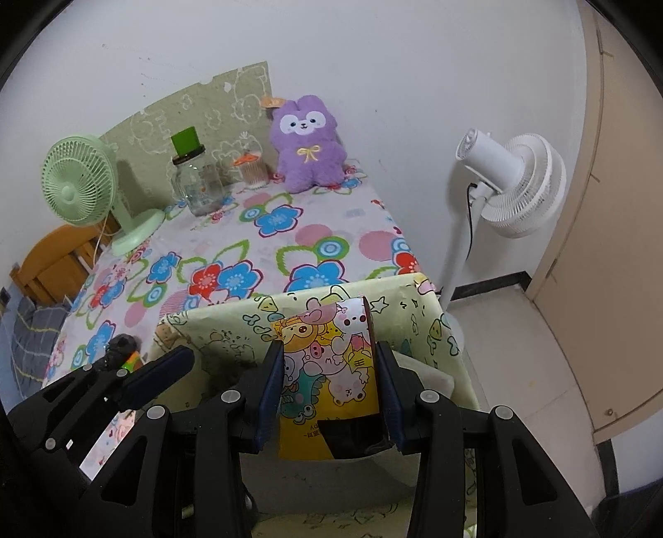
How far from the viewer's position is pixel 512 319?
0.985m

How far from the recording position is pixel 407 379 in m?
0.088

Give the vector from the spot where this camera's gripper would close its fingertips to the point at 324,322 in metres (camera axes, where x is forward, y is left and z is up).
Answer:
(-0.013, 0.003, 0.019)

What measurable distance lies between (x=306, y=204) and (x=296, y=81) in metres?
0.302

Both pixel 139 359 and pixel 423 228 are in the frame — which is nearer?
pixel 139 359

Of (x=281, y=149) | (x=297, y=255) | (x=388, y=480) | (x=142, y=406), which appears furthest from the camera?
(x=281, y=149)

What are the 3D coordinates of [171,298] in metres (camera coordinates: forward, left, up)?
(0.321, 0.231, -0.021)

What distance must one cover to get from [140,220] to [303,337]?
24.85 inches

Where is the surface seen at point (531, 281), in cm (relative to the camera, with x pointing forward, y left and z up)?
(98.7, -101.7, 1.1)

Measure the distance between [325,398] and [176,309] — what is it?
29.2 cm

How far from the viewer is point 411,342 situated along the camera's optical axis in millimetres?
173

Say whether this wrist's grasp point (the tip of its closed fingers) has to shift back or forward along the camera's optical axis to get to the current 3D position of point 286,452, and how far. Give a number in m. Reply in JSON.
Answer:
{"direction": "back", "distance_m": 0.039}

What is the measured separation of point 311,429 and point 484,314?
3.920ft

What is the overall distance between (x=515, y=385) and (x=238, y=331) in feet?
3.580

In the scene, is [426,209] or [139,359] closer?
[139,359]

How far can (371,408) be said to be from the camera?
0.092 m

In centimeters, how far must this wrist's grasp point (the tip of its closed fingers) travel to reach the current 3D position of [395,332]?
7.5

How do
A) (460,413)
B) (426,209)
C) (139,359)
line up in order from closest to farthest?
(460,413), (139,359), (426,209)

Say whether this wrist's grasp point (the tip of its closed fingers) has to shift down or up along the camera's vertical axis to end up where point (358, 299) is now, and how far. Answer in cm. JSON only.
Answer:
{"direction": "up", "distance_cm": 2.9}

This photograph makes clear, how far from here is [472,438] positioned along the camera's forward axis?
6.2 cm

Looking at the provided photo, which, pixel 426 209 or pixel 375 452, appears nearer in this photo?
pixel 375 452

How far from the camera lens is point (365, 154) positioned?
1.884 ft

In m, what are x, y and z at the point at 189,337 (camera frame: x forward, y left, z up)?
(0.173, 0.108, -0.041)

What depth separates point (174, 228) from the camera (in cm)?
47.3

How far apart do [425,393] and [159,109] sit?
2.293 ft

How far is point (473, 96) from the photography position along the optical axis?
1.489 ft

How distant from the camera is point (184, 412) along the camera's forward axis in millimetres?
68
